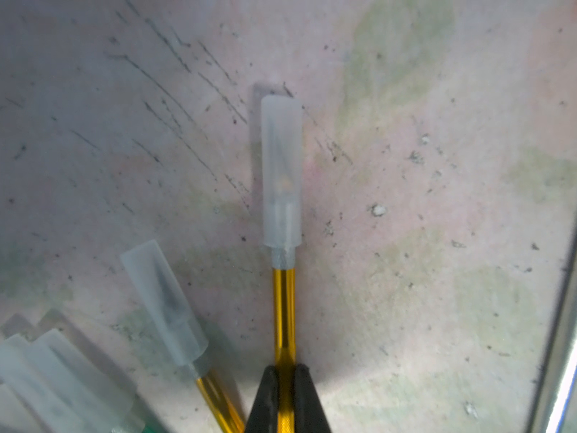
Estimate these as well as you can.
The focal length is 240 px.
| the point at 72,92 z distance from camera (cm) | 7.3 |
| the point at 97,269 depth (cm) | 8.2 |
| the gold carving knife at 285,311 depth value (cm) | 8.3 |
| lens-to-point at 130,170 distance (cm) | 7.7 |
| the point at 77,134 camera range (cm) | 7.5 |
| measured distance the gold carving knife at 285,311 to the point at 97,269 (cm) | 6.6 |
